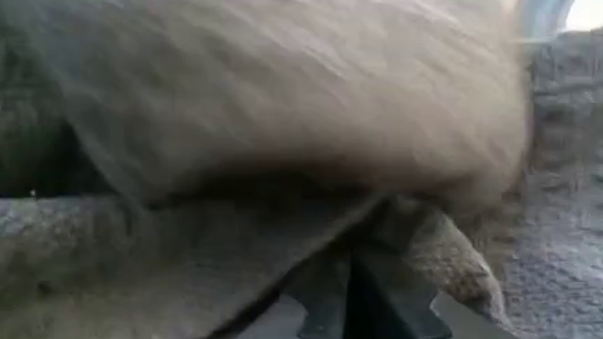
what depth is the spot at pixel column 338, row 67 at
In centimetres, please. ~9.2 centimetres
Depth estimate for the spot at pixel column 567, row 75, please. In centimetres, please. ~12.3 centimetres
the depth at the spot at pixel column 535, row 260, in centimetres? ~11.3 centimetres
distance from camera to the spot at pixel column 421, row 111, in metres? ~0.098 metres
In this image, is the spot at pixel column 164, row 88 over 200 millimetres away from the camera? No
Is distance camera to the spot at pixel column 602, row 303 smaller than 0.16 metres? Yes
